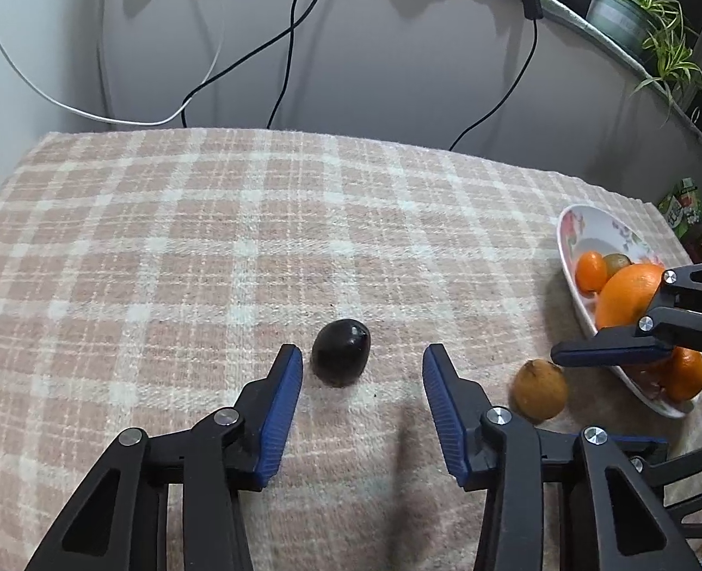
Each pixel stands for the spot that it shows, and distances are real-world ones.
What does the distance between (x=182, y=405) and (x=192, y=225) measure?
9.3cm

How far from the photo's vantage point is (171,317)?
0.428 feet

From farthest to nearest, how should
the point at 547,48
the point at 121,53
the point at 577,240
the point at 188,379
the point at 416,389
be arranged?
1. the point at 547,48
2. the point at 121,53
3. the point at 577,240
4. the point at 416,389
5. the point at 188,379

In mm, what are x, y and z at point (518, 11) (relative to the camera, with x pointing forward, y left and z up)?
(267, -203, 332)

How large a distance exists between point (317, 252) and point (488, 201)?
14.7 centimetres

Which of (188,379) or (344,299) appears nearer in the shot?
(188,379)

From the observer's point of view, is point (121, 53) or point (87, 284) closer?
point (87, 284)

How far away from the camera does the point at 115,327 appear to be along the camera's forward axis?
0.12m

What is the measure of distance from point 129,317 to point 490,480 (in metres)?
0.15

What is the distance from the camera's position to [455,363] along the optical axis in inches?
5.88

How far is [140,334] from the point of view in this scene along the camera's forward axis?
122mm

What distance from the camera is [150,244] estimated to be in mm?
148

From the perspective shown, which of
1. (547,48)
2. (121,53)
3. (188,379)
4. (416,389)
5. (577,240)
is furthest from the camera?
(547,48)

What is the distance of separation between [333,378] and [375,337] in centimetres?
3.1

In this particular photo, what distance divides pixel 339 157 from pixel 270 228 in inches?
3.31

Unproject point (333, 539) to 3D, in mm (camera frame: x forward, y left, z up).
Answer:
(94, 7, -90)

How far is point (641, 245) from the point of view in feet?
0.70

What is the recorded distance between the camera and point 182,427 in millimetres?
106

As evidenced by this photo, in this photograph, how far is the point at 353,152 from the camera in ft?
0.76

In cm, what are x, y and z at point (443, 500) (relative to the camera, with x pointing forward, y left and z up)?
(10.9, -3.5, -8.6)

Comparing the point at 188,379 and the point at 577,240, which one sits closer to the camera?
the point at 188,379

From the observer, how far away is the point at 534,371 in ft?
0.44
